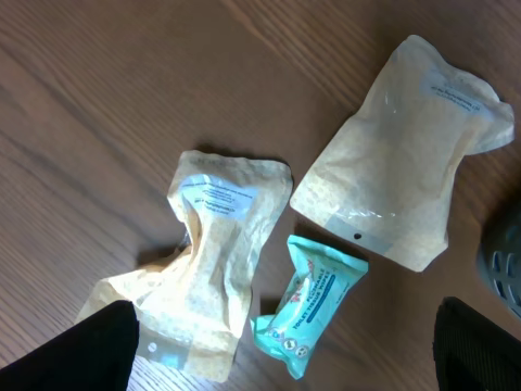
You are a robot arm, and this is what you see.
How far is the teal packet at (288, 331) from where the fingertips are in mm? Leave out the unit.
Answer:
247
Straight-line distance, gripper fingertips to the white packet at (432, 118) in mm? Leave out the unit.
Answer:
298
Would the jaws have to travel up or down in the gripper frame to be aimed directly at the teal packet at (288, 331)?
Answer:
down
